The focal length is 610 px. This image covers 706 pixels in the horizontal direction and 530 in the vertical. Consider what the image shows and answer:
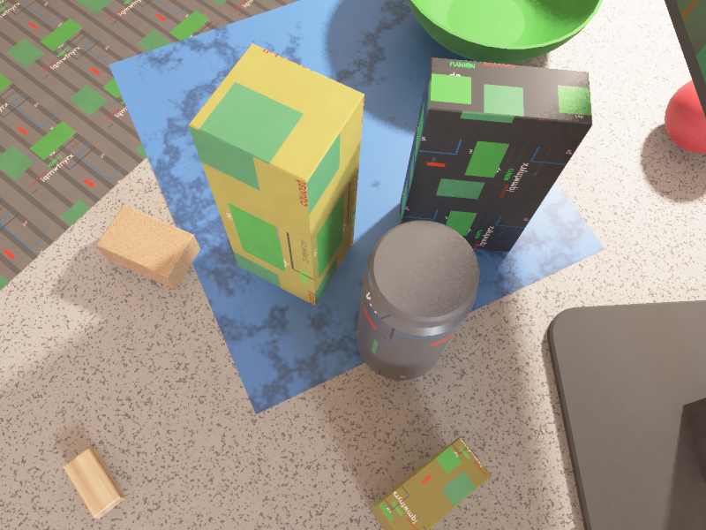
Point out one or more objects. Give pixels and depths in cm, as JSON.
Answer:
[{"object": "jar", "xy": [415, 298], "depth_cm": 34.2}, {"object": "box", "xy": [283, 169], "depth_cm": 31.5}]

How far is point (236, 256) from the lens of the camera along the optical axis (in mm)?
482

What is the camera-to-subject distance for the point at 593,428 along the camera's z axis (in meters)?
0.451

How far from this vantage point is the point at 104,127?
1.588 metres

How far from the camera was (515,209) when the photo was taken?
448 mm

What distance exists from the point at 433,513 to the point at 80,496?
24.3 cm

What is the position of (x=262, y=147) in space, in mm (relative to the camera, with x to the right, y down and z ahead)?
(-47, -62, 320)

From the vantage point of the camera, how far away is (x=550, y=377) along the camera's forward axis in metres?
0.475

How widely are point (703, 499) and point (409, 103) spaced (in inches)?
15.67

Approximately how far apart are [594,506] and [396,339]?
199 millimetres

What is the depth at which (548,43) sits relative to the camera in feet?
1.709

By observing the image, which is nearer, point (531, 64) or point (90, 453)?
point (90, 453)

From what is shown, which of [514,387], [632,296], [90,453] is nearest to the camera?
[90,453]

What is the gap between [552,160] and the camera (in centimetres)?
38.7

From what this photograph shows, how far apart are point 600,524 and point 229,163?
0.349 metres

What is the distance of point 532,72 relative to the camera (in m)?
0.363

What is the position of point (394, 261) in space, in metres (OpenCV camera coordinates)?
(0.024, -0.002, 0.350)

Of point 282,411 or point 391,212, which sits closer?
point 282,411
